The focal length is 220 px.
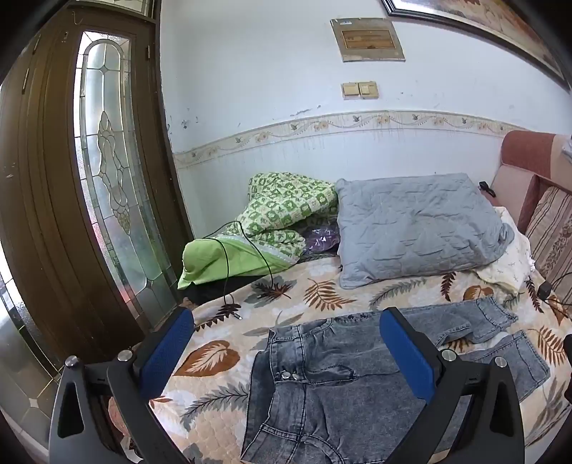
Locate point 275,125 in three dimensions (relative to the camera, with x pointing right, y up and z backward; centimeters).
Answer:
(-5.0, 59.5, -96.9)

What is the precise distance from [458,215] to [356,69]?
0.805m

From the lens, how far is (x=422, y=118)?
0.771 meters

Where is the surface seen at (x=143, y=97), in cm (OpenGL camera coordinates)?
(-76.1, 79.8, -79.2)

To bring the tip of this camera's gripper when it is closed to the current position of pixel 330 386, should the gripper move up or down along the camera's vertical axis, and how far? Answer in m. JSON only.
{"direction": "down", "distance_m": 0.210}

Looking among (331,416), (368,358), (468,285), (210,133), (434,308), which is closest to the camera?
(331,416)

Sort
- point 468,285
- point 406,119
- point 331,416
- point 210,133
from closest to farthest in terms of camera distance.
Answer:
1. point 331,416
2. point 468,285
3. point 406,119
4. point 210,133

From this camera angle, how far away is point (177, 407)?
32.0cm

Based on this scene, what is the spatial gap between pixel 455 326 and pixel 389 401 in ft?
0.766

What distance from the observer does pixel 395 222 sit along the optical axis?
64.1 centimetres

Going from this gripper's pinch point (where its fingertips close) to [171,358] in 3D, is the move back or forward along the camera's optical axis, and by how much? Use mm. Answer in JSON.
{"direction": "back", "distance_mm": 51}

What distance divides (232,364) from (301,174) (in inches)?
35.22

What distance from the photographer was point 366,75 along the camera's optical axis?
75.8 centimetres

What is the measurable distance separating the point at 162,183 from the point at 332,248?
92.6 cm

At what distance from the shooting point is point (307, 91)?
0.861 metres

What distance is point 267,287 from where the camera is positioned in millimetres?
704

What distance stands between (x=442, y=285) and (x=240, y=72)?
1307mm

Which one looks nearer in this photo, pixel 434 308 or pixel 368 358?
pixel 368 358

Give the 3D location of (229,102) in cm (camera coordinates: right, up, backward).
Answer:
(-29.7, 76.1, -95.9)

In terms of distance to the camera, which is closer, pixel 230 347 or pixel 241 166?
pixel 230 347

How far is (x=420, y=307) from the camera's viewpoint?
1.589 feet

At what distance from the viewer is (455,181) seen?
614 mm

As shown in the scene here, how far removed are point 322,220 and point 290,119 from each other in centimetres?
52.8

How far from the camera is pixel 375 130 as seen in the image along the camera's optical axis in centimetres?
86.7

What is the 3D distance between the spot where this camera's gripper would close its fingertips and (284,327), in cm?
42.7

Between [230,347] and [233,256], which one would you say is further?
[233,256]

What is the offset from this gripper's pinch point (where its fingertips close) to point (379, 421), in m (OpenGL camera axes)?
(0.149, -0.245, -0.110)
